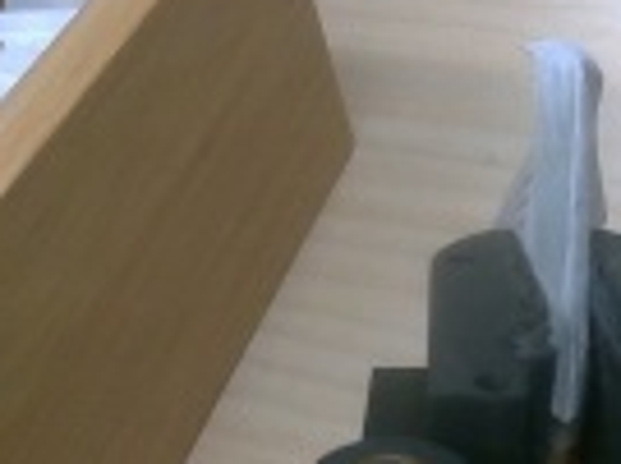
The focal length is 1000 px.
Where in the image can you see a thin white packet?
[563,176]

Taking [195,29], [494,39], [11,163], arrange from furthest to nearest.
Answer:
[494,39] → [195,29] → [11,163]

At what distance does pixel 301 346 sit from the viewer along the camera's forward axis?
208 mm

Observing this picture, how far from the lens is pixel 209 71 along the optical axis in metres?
0.181

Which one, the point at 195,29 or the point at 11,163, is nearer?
the point at 11,163

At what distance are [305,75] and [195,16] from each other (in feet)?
0.141

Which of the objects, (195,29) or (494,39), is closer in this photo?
(195,29)

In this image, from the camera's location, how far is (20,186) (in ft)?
0.476

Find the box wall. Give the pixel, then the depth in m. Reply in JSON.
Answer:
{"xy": [29, 314], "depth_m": 0.151}

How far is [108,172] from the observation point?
16.1 centimetres

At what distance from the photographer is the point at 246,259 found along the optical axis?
203 millimetres

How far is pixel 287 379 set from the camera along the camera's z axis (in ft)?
0.668

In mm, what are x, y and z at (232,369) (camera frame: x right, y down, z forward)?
(-15, 28, 206)

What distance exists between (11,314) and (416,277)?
0.092 metres

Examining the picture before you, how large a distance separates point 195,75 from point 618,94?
0.110 m

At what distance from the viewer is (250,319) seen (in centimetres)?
21.0

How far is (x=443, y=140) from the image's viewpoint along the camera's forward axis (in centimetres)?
23.8

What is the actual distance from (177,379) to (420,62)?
4.47 inches

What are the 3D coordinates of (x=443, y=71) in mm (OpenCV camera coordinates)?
(35, -41, 255)
